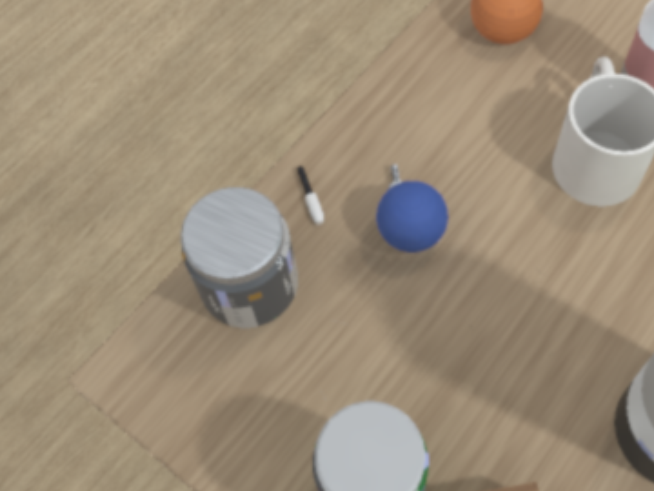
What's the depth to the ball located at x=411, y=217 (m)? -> ~0.669 metres
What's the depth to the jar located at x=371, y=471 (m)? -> ~0.526 metres
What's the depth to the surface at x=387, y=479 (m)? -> ~0.524 metres
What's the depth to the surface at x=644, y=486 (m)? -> ~0.623 metres
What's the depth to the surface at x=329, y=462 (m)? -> ~0.530 metres
